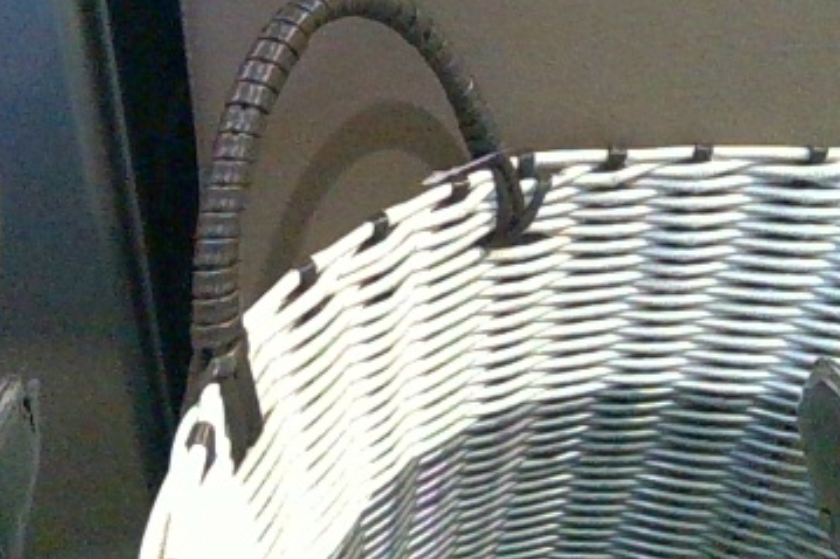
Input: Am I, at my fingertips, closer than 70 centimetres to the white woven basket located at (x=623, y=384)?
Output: yep
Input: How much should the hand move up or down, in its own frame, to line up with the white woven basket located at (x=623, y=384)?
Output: down by 20.5 centimetres
